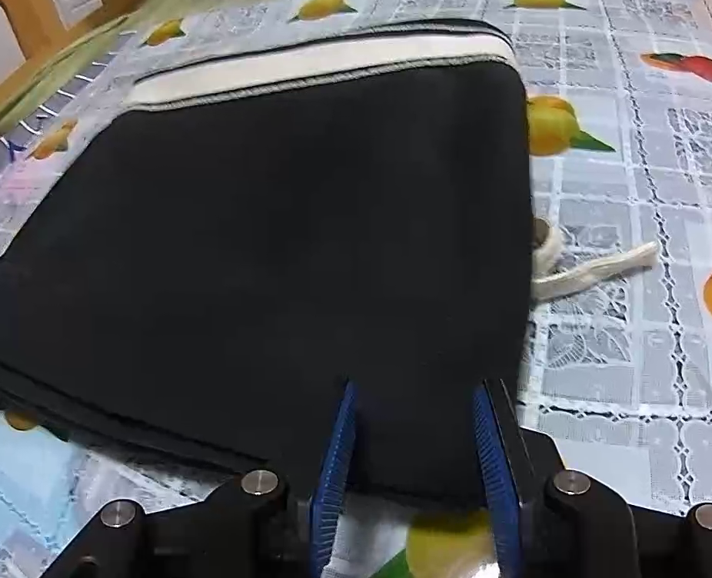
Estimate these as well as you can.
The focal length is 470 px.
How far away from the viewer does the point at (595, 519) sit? Close to 2.5 in.
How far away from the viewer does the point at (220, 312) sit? Close to 7.1 in.
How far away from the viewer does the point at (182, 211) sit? Close to 8.9 in.
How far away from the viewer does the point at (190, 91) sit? Close to 11.8 in.
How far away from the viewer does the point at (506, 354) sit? Close to 5.7 in.
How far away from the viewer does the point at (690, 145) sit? Close to 9.1 in.
